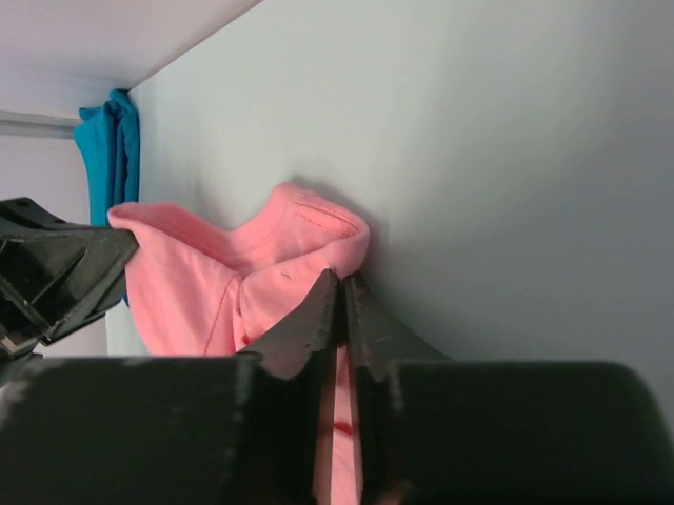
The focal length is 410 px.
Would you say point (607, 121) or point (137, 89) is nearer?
point (607, 121)

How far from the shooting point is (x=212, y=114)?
25.7 centimetres

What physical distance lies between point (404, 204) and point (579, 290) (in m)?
0.06

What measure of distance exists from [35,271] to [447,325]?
26.0 cm

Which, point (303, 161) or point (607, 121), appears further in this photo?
point (303, 161)

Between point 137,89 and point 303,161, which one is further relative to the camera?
point 137,89

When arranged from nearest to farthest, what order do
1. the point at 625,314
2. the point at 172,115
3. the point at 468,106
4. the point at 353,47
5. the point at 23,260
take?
the point at 625,314, the point at 468,106, the point at 353,47, the point at 23,260, the point at 172,115

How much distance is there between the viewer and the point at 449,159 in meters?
0.12

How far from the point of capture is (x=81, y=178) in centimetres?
66.3

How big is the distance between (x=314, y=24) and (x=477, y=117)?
0.303 ft

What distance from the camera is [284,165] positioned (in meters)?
0.19

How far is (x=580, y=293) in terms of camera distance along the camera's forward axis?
3.49 inches

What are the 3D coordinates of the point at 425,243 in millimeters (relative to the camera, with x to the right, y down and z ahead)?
(33, -3, 124)

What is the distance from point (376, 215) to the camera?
141mm

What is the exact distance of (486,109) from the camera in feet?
0.34

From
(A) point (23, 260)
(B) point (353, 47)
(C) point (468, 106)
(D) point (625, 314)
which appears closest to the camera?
(D) point (625, 314)

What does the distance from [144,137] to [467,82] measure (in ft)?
1.19

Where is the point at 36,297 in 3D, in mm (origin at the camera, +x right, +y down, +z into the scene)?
(-184, 29, 261)

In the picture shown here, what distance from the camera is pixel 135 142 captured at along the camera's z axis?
41.4 centimetres

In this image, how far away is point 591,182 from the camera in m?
0.09

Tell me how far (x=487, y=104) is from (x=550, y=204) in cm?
3.2

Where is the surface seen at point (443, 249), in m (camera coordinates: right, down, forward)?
(0.037, -0.001, 0.118)
